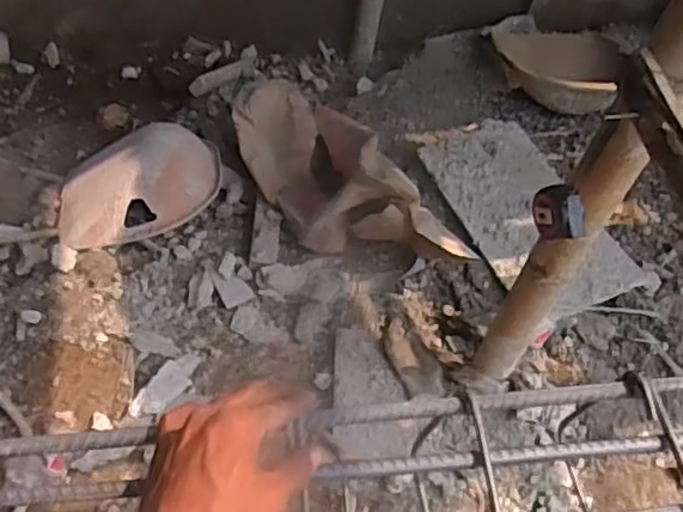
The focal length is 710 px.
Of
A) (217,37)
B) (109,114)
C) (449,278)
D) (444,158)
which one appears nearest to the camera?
(449,278)

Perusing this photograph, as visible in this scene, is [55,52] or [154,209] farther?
[55,52]

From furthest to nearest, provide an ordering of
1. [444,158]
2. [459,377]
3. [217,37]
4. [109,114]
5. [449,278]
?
[217,37]
[109,114]
[444,158]
[449,278]
[459,377]

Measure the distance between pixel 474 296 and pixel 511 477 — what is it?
16.69 inches

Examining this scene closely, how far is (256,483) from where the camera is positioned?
0.45 metres

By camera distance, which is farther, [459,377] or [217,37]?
[217,37]

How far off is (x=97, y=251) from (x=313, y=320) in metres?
0.54

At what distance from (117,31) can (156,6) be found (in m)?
0.15

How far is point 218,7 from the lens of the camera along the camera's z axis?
7.386ft

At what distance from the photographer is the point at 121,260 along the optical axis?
5.476 feet

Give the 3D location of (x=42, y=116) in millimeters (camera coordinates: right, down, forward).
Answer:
(-908, -423, 2170)

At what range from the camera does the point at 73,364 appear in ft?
4.91

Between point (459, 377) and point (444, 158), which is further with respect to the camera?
point (444, 158)

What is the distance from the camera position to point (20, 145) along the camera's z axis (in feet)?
6.89

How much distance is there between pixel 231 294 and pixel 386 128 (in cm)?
76.0

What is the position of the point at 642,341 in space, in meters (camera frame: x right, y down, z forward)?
(0.659, 0.187, 1.558)

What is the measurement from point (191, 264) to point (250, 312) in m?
0.18

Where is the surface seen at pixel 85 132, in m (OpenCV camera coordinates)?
(-0.735, -0.356, 2.052)

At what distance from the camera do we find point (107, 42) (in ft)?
7.35

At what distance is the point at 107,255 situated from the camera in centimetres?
167.5

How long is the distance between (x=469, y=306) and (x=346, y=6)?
1.20 m

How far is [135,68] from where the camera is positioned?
7.544 feet

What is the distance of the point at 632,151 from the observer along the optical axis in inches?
34.89
